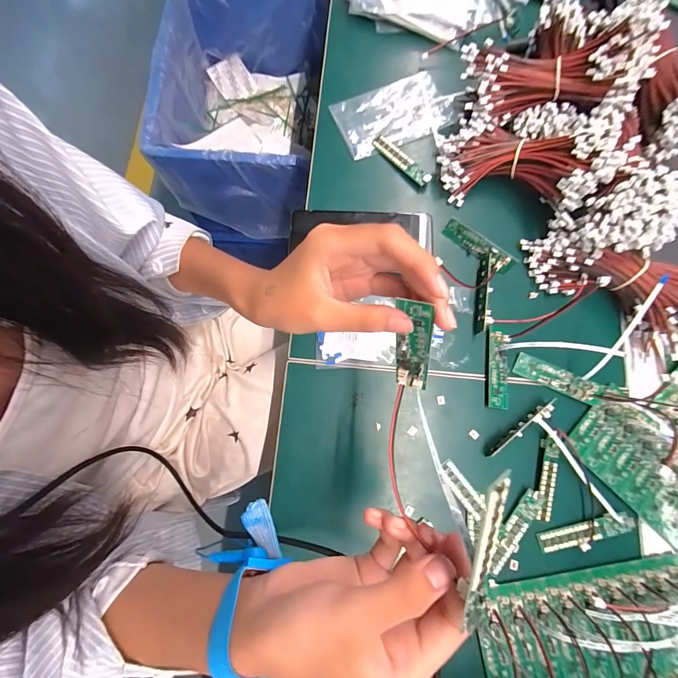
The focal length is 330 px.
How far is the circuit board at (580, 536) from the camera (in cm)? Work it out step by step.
Edges: (540, 548), (636, 522)
Real span ≈ 9.1 cm
Span in pixels = √((636 - 540)² + (548 - 522)²) = 99 px
Depth = focal length × real span / span in pixels = 330 × 9.1 / 99 = 30.3 cm
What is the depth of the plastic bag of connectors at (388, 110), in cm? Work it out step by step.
Edges: (342, 138), (462, 92)
Real span ≈ 15.3 cm
Span in pixels = √((462 - 342)² + (138 - 92)²) = 129 px
Depth = focal length × real span / span in pixels = 330 × 15.3 / 129 = 39.1 cm
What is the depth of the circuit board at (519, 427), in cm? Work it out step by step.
Edges: (485, 452), (554, 404)
Real span ≈ 8.0 cm
Span in pixels = √((554 - 485)² + (452 - 404)²) = 84 px
Depth = focal length × real span / span in pixels = 330 × 8.0 / 84 = 31.4 cm
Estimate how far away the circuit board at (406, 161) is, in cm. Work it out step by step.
Edges: (374, 138), (428, 183)
Real span ≈ 8.1 cm
Span in pixels = √((428 - 374)² + (183 - 138)²) = 70 px
Depth = focal length × real span / span in pixels = 330 × 8.1 / 70 = 38.2 cm
